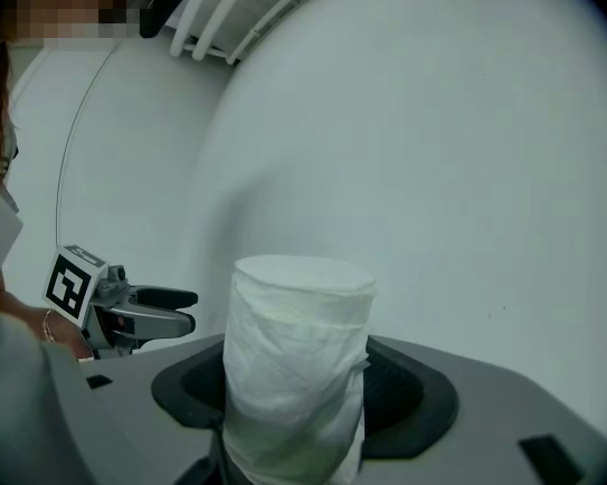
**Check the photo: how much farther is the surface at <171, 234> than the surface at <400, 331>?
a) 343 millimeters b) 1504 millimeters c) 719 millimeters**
c

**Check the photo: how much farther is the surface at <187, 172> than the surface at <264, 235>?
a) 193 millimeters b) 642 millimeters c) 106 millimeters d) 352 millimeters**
b

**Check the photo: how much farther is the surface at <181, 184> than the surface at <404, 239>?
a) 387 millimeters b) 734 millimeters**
b

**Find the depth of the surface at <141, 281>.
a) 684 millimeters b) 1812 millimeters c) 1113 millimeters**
a

